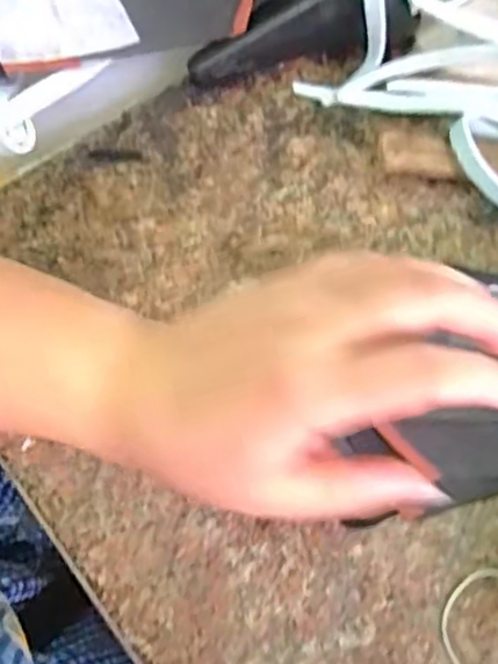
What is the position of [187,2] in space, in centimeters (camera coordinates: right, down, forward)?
(-3.4, -18.4, 39.1)

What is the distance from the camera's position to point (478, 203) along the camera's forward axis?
1.254 feet

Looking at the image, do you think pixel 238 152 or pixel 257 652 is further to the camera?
pixel 238 152

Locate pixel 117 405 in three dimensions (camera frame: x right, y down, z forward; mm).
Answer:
(-43, 24, 238)

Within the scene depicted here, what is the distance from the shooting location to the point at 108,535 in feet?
1.091

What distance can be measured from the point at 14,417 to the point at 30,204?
178 mm

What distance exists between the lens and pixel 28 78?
0.398m

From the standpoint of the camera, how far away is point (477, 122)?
1.269ft

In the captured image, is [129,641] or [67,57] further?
[67,57]

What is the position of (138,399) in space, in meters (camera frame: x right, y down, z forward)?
(-0.035, 0.022, 0.236)

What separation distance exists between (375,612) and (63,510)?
150 mm

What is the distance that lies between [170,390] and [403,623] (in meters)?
0.166

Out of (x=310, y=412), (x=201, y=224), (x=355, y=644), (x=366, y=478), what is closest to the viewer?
(x=310, y=412)

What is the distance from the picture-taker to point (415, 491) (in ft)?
0.807

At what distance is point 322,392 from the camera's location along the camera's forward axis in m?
0.217

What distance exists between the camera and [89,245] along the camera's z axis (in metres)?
0.385

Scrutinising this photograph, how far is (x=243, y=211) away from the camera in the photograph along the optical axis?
38.7 centimetres

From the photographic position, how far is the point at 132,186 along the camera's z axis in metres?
0.397

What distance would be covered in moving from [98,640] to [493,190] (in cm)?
32.3

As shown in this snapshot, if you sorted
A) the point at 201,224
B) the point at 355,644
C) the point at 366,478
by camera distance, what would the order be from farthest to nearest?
1. the point at 201,224
2. the point at 355,644
3. the point at 366,478

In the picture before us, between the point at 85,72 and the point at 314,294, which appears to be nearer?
the point at 314,294

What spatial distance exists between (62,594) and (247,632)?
151 millimetres

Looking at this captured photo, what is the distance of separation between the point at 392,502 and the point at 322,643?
0.336ft
